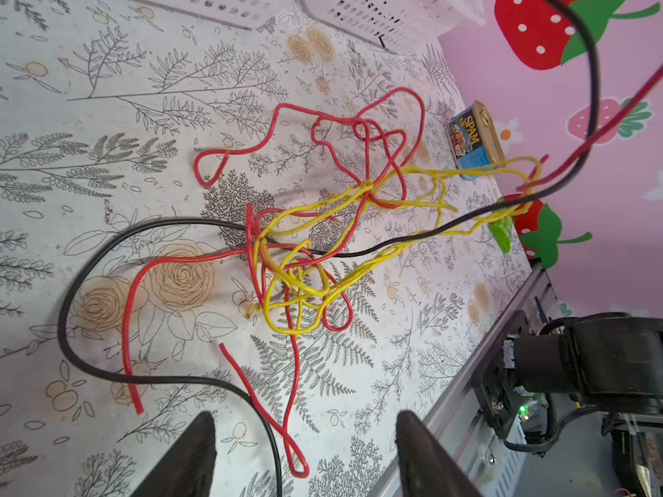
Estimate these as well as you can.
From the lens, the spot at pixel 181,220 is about 18.1 cm away.
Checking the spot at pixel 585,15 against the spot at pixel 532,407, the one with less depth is the spot at pixel 532,407.
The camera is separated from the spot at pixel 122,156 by 16.9 cm.
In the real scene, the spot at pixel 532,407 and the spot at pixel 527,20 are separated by 59.8 cm, point to point.
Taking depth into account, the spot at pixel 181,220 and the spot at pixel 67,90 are 8.8 cm apart.
